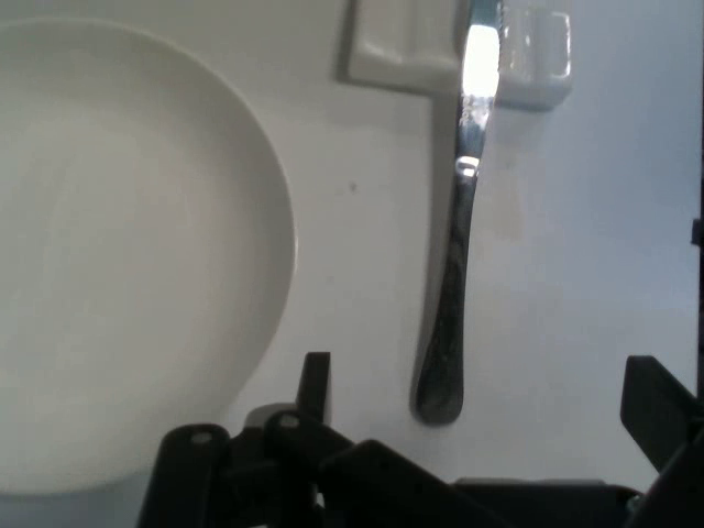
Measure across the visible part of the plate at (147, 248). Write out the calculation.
True size ≈ 17.0 cm
Edge pixels: (147, 35), (147, 463)
Apparent size = 463 - 35 = 428 px
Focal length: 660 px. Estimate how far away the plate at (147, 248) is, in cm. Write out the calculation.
Depth = focal length · true size / apparent size = 660 · 17.0 / 428 = 26.2 cm
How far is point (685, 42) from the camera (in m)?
0.344
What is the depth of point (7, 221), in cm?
27.5
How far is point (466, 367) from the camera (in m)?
0.299
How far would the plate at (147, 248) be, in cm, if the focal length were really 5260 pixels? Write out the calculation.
Depth = focal length · true size / apparent size = 5260 · 17.0 / 428 = 208.9 cm
